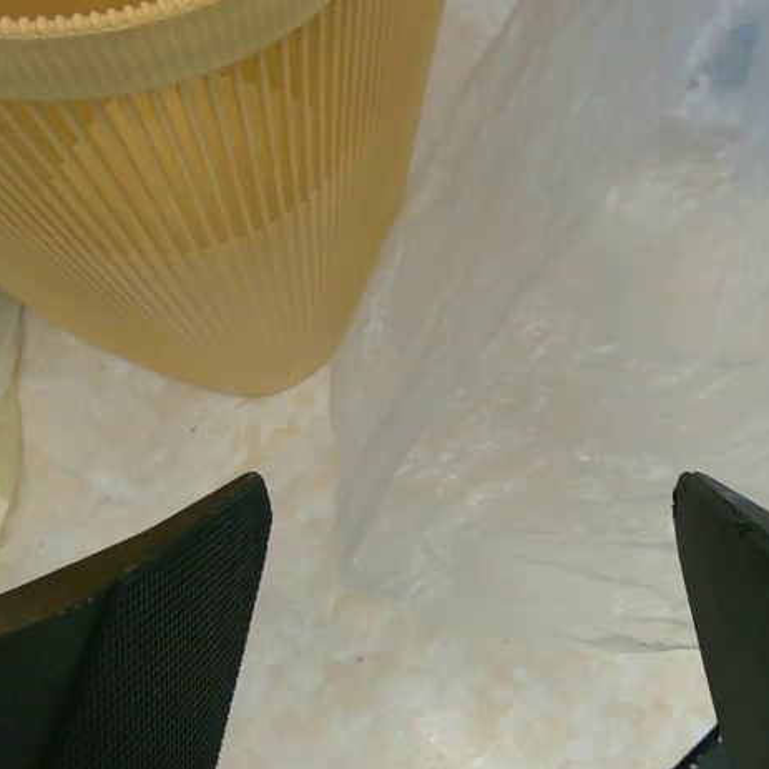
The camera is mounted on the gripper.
Which way should the wrist camera pan, left or right, to push the bin at (145, 156) out of the image soonest? -> right
To move the trash bag at (751, 195) toward the frame edge it is already nearest, should the wrist yaw left or right? -> left
